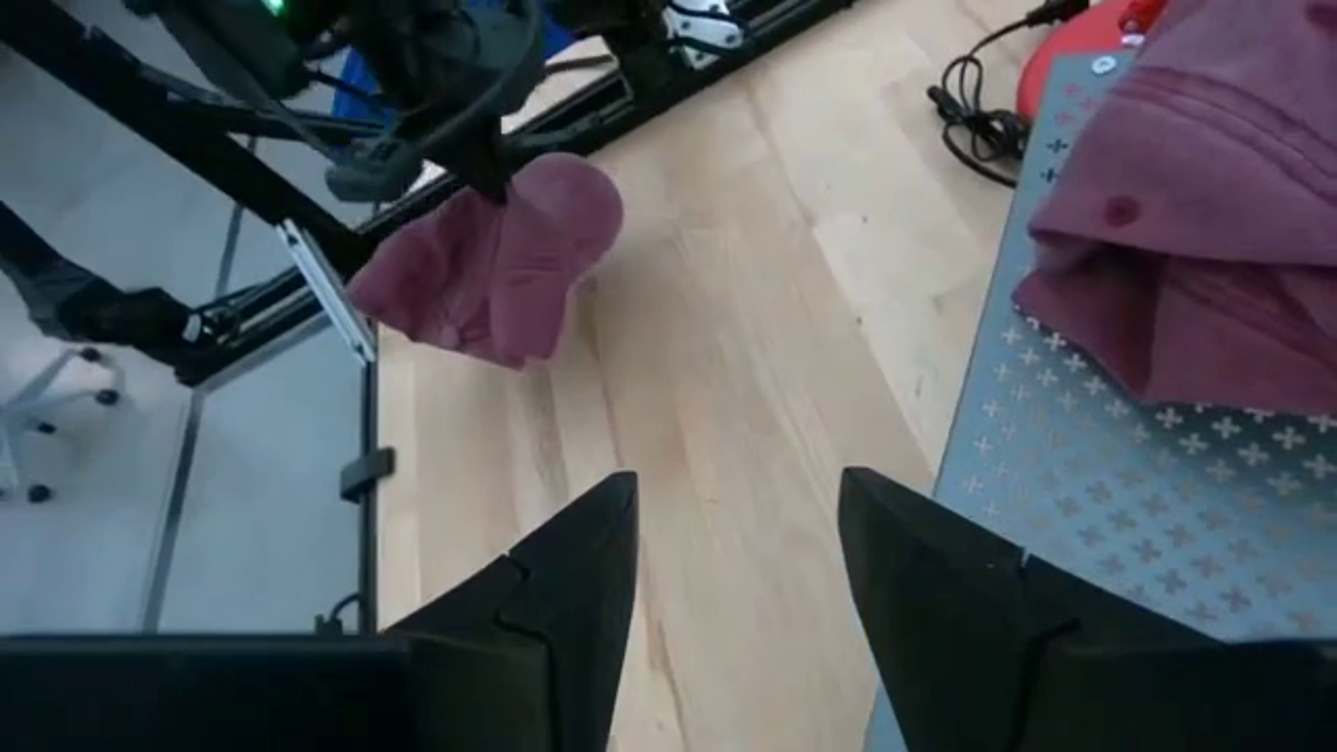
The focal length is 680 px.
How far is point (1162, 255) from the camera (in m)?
0.215
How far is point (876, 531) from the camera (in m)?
0.090
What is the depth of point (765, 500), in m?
0.435
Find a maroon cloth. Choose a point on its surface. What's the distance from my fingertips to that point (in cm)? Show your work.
Where the fingertips would meet: at (738, 498), depth: about 10.9 cm
Maroon cloth: at (466, 278), depth: about 50.5 cm
Ahead = object depth - fingertip depth = 50.5 - 10.9 = 39.6 cm
Right of the fingertips: about -16.5 cm
Down from the fingertips: about -9.6 cm
Straight-line distance = sqrt(ahead^2 + right^2 + down^2) = sqrt(39.6^2 + (-16.5)^2 + (-9.6)^2) = 44.0 cm
